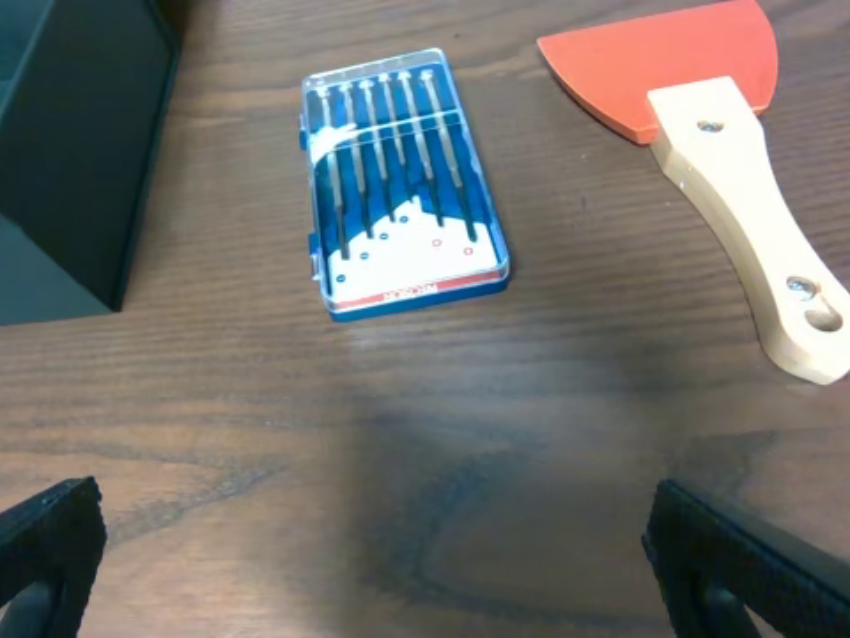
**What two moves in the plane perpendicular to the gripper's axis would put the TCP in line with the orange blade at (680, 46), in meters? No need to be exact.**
0.13 meters to the right, 0.08 meters up.

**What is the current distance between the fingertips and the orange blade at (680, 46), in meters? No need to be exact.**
Approx. 0.26 meters.

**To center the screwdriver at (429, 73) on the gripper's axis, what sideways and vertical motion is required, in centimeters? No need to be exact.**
3 centimeters to the right, 6 centimeters up.

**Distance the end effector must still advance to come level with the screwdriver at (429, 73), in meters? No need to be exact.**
Approx. 0.22 meters.

